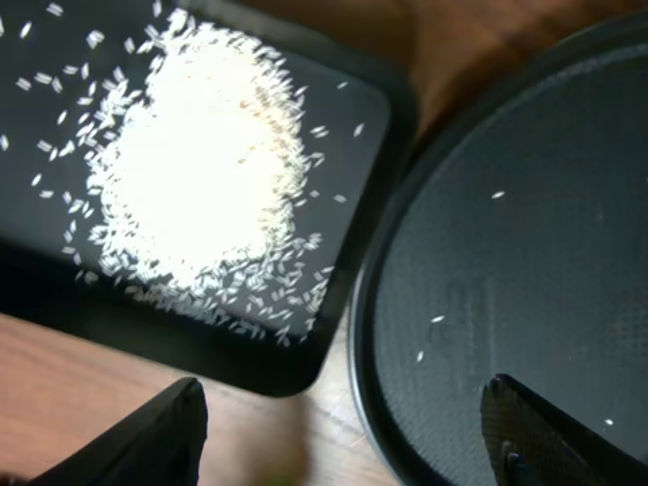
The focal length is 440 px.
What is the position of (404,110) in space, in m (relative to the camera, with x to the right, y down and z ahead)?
(0.043, -0.071, 0.231)

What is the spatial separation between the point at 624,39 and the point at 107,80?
0.874ft

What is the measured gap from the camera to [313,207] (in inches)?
9.89

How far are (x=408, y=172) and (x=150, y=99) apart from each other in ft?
0.469

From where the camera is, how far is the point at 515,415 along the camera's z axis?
7.7 centimetres

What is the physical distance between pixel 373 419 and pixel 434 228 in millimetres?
128

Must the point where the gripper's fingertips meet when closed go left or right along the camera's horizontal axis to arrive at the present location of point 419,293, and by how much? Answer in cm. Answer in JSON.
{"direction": "right", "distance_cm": 5.4}

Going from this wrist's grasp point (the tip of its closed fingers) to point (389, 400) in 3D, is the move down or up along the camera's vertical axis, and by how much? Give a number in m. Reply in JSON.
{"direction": "down", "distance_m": 0.070}

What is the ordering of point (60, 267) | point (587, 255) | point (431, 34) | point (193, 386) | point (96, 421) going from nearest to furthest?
point (193, 386) → point (431, 34) → point (587, 255) → point (60, 267) → point (96, 421)

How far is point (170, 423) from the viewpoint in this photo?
7.9 centimetres

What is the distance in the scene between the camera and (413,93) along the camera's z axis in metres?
0.231

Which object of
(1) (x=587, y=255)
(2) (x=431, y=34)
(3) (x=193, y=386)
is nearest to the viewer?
(3) (x=193, y=386)

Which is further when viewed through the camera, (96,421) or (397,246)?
(96,421)

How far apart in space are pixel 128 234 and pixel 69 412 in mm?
146

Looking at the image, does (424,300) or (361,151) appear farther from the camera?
(424,300)

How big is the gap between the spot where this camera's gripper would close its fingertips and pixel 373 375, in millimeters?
192

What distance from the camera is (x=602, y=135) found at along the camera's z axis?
0.751 feet

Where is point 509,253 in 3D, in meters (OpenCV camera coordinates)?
(0.109, 0.006, 0.252)

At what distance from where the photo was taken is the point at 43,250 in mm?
270

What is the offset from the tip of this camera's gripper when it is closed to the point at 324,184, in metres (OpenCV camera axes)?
(-0.003, -0.067, 0.152)

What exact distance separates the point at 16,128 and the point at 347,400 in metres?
0.255

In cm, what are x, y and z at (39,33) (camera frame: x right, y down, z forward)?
(-14.6, -10.8, 23.1)

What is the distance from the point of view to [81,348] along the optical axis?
294 mm

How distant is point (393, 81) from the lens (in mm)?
229

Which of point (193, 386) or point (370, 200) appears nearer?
point (193, 386)

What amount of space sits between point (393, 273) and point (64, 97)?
20.5cm

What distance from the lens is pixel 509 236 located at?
0.249 m
